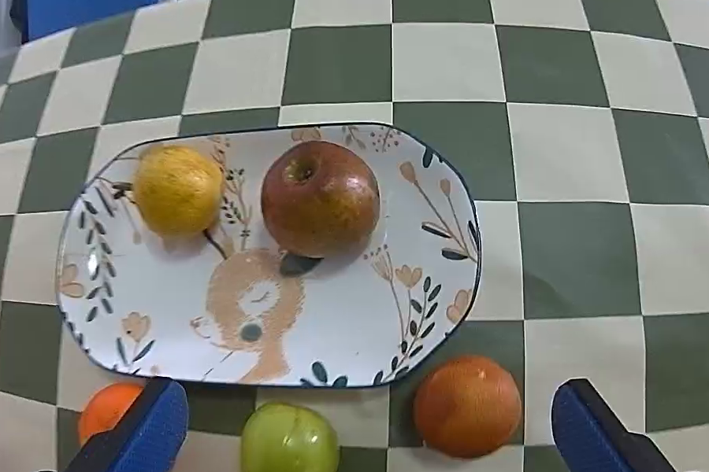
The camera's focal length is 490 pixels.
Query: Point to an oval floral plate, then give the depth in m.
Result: (119, 311), 0.29 m
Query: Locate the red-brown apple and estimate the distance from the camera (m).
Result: (321, 199), 0.24 m
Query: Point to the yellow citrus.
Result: (179, 189)
